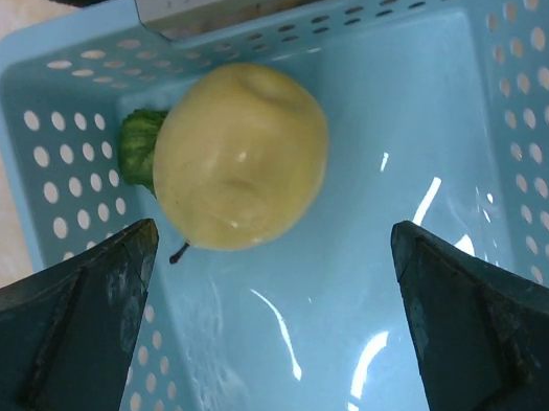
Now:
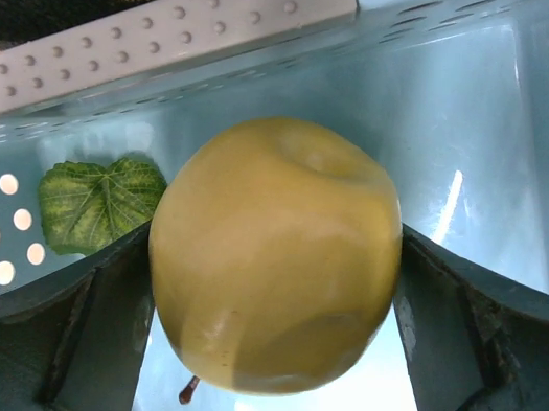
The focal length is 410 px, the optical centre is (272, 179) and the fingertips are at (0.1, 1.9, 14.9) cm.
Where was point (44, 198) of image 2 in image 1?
[124, 135]
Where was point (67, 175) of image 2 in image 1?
[143, 117]
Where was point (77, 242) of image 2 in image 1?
[144, 173]
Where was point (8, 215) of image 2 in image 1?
[99, 144]
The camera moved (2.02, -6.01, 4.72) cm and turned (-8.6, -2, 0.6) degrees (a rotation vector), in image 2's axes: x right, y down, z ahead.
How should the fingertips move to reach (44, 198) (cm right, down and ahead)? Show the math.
Same point in image 1: (124, 135)
Lens distortion: small
With the camera's turn undone = (124, 135) rotated by (8.6, 2, -0.6) degrees = (135, 74)
Disparity in y = 74 - 198 = -124 px
Pixels from centre = 74 - 179 = -105 px
Depth = (focal length * move down - pixels from centre * move ahead) / disparity = (410 * (-6.01) - (-105) * 4.72) / (-124) = (-2464.1 - (-495.6)) / (-124) = -1968.5 / (-124) = 15.9 cm
Right of the camera = (x - centre x) * depth / focal length = (44 - 272) * 15.9 / 410 = -8.8 cm
Down from the camera = (y - centre y) * depth / focal length = (198 - 179) * 15.9 / 410 = 0.7 cm
Offset = (right, down, depth) - fingertips = (-8.8, 0.7, 15.9) - (0.1, 1.9, 14.9) = (-8.9, -1.2, 1.0) cm
If I closed now, would that point be between the fingertips? no
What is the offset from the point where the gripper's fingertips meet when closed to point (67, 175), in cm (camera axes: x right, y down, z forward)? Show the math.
Same point in image 1: (143, 117)
Lens distortion: small
With the camera's turn undone = (143, 117) rotated by (8.6, 2, -0.6) degrees = (153, 54)
Disparity in y = 54 - 175 = -121 px
Pixels from centre = 54 - 179 = -125 px
Depth = (focal length * move down - pixels from centre * move ahead) / disparity = (410 * (-6.01) - (-125) * 4.72) / (-121) = (-2464.1 - (-590)) / (-121) = -1874.1 / (-121) = 15.5 cm
Right of the camera = (x - centre x) * depth / focal length = (67 - 272) * 15.5 / 410 = -7.8 cm
Down from the camera = (y - centre y) * depth / focal length = (175 - 179) * 15.5 / 410 = -0.2 cm
Offset = (right, down, depth) - fingertips = (-7.8, -0.2, 15.5) - (0.1, 1.9, 14.9) = (-7.9, -2.1, 0.6) cm
If I closed now, would that point be between the fingertips? no
